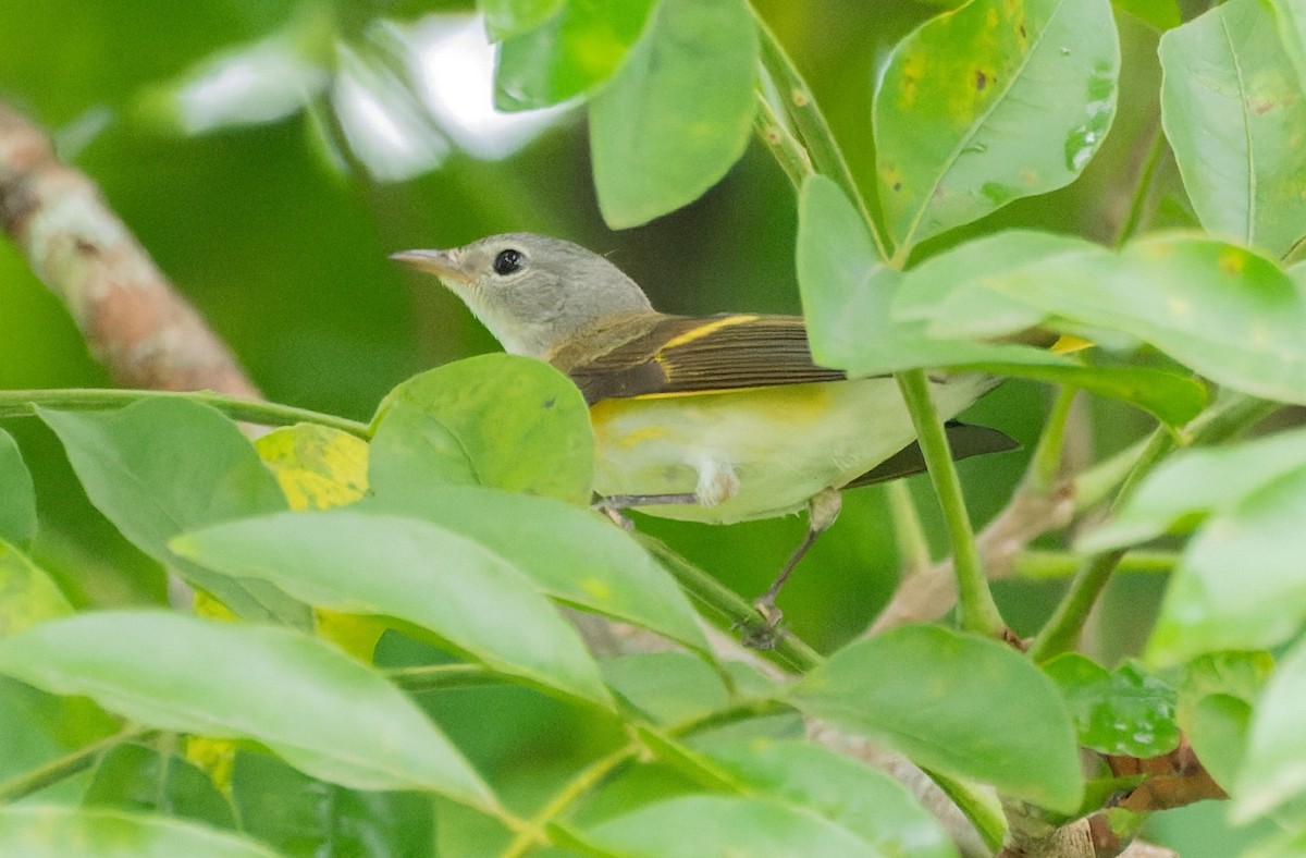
If I'm looking through this camera, how far away is the green leaf @ (407, 588)?
Answer:
34.9 cm
What's the depth to the green stem @ (1108, 562)?
Answer:
40.8 cm
What does the green leaf @ (407, 588) measure lengthwise?
Answer:
6.5 cm
